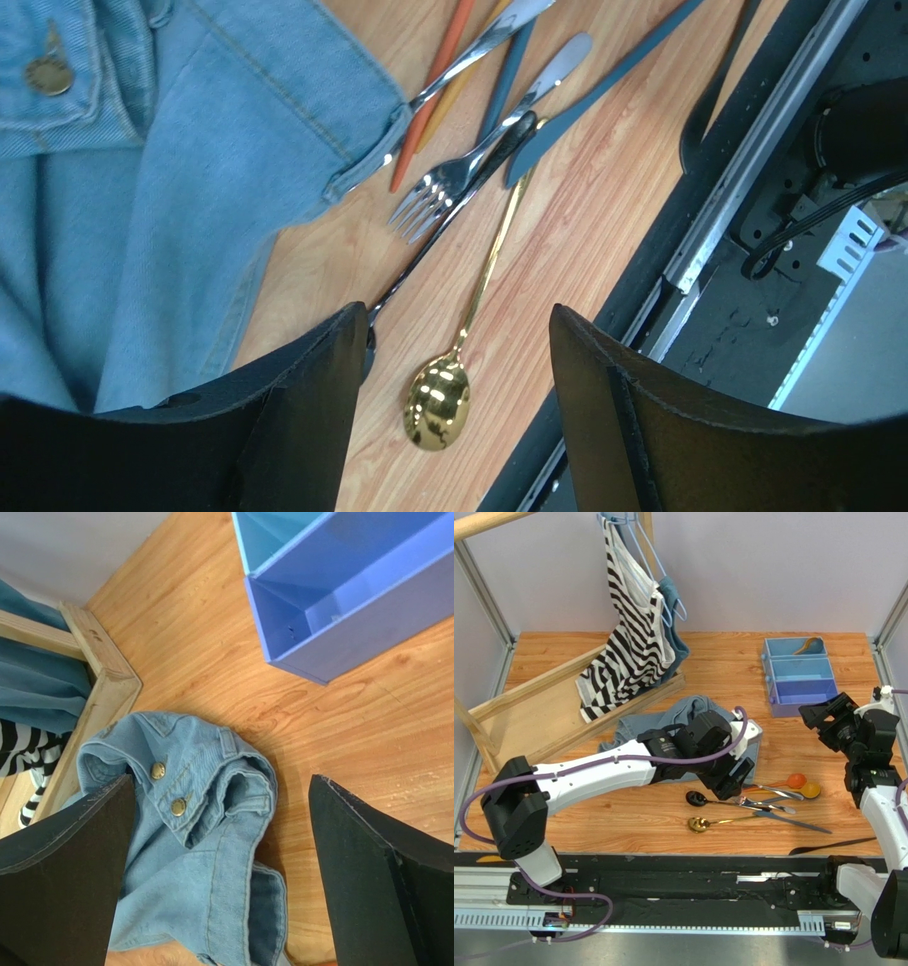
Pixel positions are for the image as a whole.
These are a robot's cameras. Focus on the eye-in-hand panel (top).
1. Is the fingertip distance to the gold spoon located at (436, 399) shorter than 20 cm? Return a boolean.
True
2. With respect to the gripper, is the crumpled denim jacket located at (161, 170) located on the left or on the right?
Left
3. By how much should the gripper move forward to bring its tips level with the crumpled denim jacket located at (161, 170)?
0.080 m
